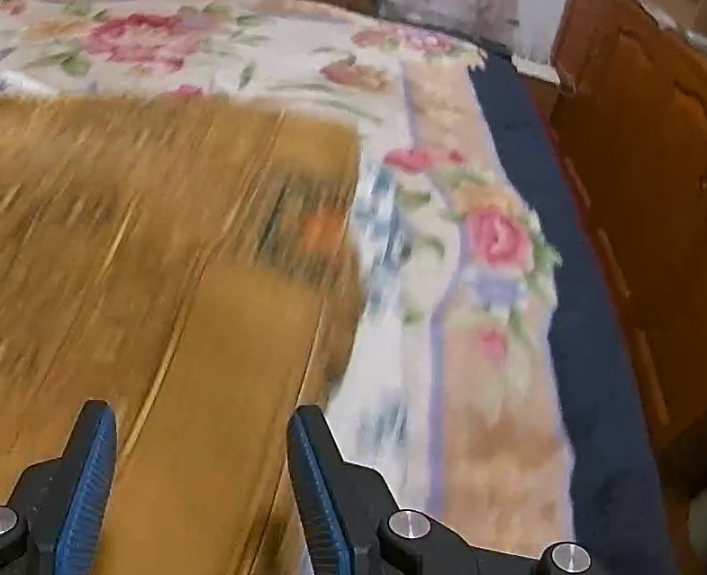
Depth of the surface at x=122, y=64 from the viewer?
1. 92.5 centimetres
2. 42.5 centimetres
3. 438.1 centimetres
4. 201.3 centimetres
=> 1
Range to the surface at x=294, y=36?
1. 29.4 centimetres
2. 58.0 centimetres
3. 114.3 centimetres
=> 3
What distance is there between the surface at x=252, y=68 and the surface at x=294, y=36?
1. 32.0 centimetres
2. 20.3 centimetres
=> 2
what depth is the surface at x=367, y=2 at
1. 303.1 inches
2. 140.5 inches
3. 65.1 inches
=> 3
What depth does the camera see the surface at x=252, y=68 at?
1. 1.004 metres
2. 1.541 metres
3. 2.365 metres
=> 1
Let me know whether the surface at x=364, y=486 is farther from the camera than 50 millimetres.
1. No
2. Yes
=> 2
